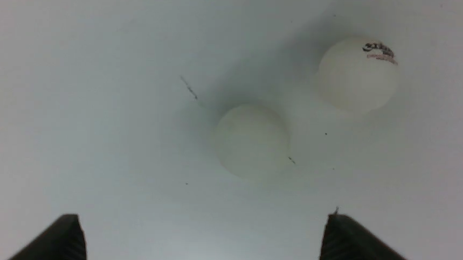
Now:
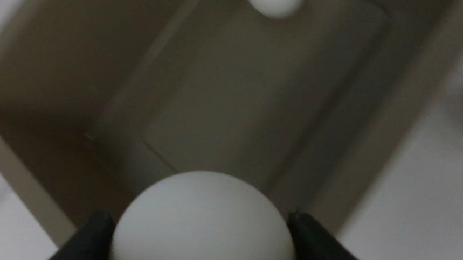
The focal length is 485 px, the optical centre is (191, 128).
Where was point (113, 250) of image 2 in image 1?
on the gripper
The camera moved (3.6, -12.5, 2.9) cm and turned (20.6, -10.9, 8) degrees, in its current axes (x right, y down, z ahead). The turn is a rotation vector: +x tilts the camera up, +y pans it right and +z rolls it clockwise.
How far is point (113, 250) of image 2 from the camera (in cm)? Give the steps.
Match in image 1: it moves with the camera, so can't triangulate
Depth ≈ 10.2 cm
